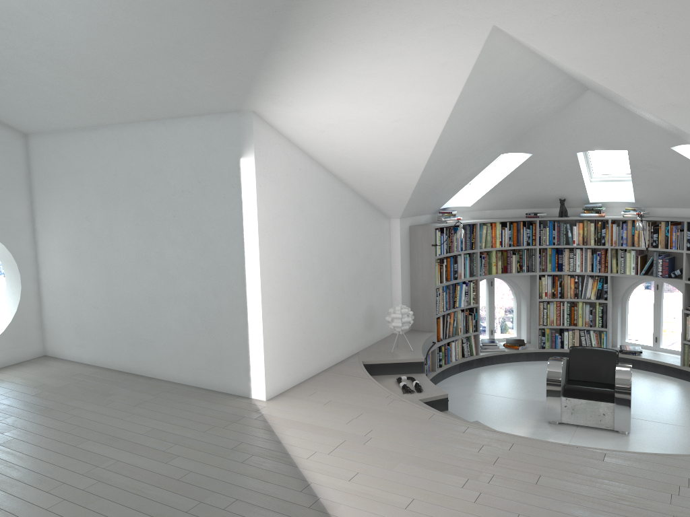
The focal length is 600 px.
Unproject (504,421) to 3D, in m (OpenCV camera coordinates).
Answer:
(1.74, 1.97, 6.52)

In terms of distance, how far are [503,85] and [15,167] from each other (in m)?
5.43

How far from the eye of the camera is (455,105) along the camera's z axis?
14.7ft

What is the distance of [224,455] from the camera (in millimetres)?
4395

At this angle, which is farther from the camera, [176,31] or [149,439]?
[149,439]

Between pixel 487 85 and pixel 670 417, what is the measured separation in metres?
4.44

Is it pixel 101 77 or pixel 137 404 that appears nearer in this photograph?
pixel 101 77

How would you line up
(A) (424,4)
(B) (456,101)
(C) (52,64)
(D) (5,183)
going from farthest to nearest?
(D) (5,183) → (C) (52,64) → (B) (456,101) → (A) (424,4)

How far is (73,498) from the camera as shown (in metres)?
3.85

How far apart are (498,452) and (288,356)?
87.4 inches

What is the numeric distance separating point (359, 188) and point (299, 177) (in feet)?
3.38

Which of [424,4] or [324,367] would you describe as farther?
[324,367]

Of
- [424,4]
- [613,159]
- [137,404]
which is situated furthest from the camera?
[613,159]

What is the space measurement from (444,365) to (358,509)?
14.7 ft

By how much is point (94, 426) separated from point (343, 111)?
3.34 m

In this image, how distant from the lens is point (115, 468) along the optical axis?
425 centimetres

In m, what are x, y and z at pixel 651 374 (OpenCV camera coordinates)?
(4.03, 1.76, 7.85)

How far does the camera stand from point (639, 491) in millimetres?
3730

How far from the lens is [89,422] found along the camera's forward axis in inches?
200

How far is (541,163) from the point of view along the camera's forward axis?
25.0 ft

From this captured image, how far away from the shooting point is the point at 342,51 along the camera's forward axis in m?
4.04

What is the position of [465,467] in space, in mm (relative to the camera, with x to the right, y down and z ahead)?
(830, 1559, 4101)

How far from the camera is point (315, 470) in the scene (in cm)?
412
